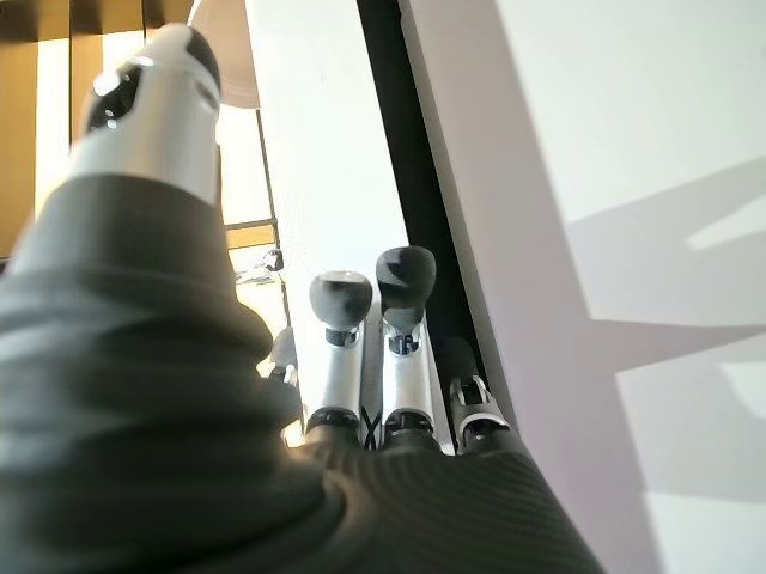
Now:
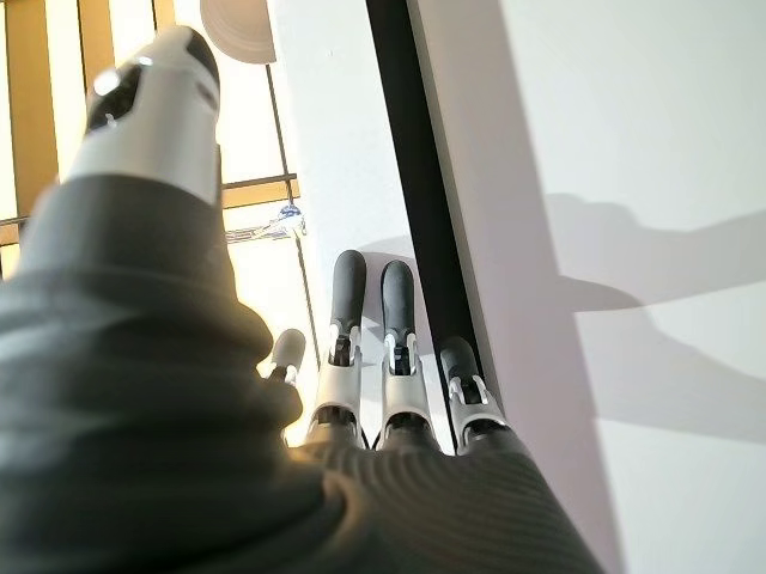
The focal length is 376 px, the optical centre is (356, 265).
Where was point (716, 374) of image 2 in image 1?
out of view
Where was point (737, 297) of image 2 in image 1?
out of view
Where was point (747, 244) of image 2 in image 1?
out of view
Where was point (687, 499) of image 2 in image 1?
out of view
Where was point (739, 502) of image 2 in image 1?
out of view
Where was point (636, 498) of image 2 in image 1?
out of view
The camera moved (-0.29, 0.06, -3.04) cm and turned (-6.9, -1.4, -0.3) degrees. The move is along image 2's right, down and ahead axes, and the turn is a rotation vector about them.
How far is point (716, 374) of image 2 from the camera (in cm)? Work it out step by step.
In image 1: out of view, so can't triangulate
Depth ≈ 16.1 cm
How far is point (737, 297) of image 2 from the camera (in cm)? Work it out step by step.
In image 1: out of view, so can't triangulate
Depth ≈ 16.4 cm
